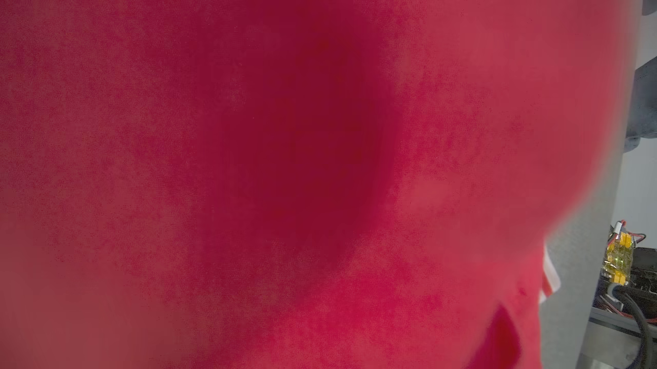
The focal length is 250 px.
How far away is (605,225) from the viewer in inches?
5.75

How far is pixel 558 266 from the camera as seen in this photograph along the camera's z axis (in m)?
0.14

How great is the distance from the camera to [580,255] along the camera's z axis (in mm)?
141

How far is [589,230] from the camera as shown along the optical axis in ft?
0.47

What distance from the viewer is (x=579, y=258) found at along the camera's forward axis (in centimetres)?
14.1
